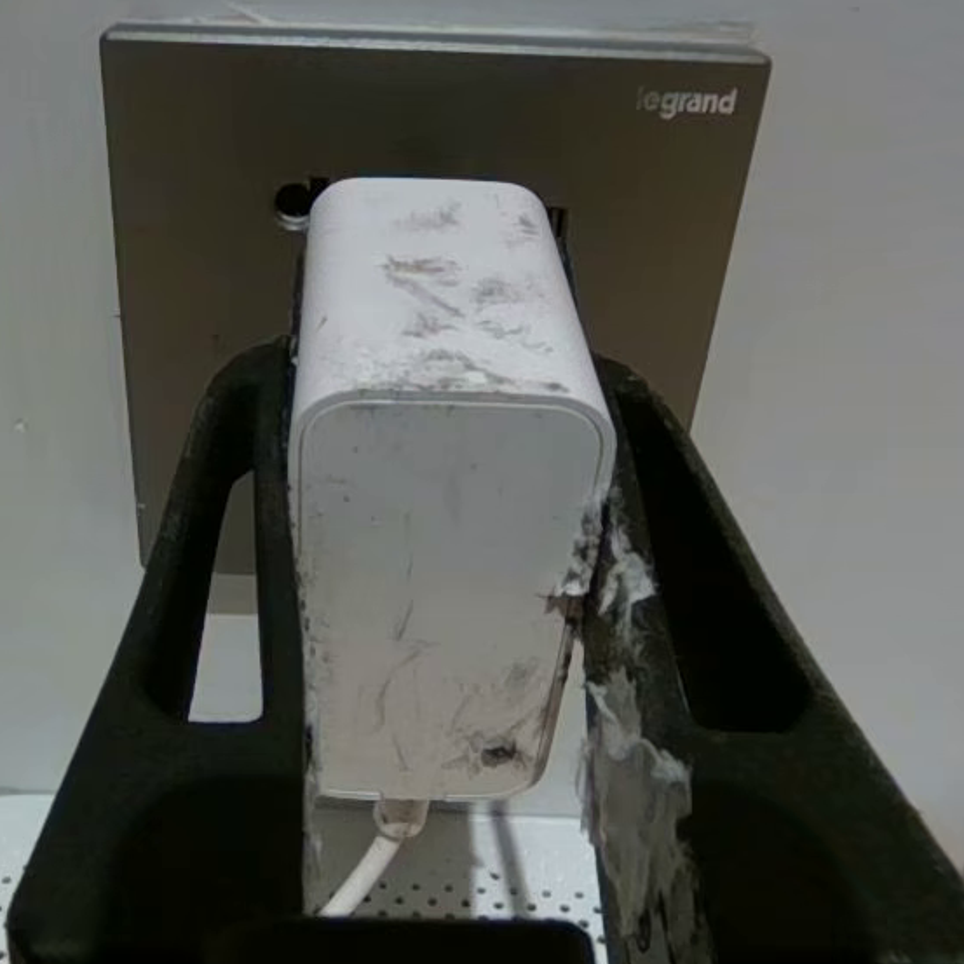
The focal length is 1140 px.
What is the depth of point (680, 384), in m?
0.180
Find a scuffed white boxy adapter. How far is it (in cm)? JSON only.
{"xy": [448, 412], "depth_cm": 10.4}
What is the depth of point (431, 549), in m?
0.112
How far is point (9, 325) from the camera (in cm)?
18.6
